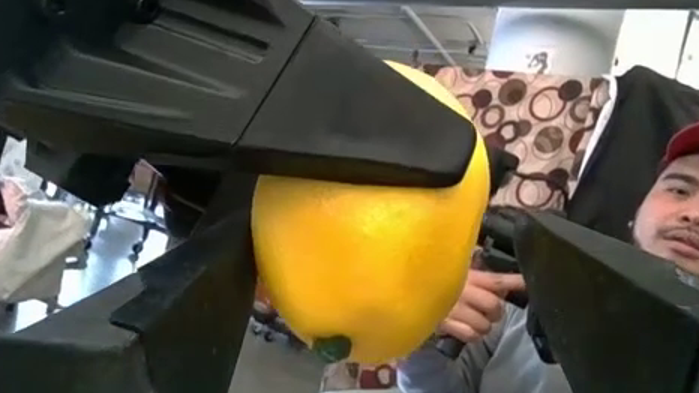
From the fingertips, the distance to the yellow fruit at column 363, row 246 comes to 3 cm.
